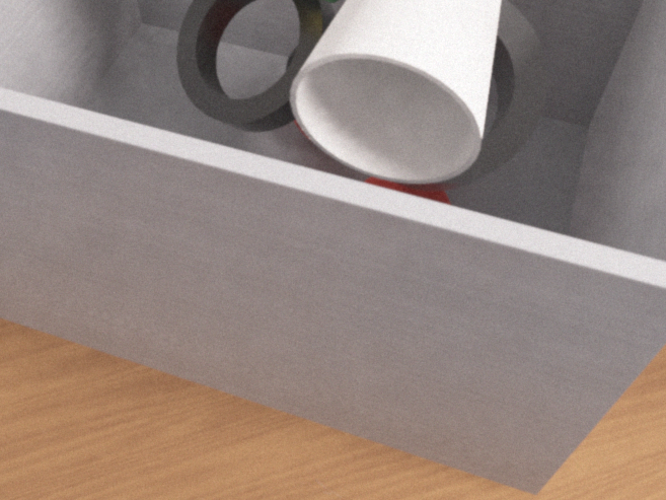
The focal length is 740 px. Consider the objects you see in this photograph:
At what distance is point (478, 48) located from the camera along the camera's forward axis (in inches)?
12.64

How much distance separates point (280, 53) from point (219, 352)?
30.4 cm

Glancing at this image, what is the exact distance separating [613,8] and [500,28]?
0.131 metres

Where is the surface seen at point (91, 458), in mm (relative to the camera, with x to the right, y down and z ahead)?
(-140, 122, 428)

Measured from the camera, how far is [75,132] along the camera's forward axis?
10.92 inches

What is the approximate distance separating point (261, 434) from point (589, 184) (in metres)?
0.263

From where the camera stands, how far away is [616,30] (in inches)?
19.77

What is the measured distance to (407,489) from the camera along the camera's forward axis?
0.422 metres

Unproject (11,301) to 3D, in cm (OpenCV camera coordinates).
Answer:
(-19.6, 3.2, 44.7)

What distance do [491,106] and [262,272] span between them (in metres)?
0.333

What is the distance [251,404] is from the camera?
44.8 cm

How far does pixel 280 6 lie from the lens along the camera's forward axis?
0.575 metres

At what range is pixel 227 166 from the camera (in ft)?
0.874

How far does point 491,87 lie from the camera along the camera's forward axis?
0.574m

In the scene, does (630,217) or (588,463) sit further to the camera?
(588,463)

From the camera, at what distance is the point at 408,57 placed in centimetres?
29.5

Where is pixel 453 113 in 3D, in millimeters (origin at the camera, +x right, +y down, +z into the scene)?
(59, -67, 366)

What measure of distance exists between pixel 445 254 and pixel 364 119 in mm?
134

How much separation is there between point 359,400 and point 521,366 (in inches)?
4.33
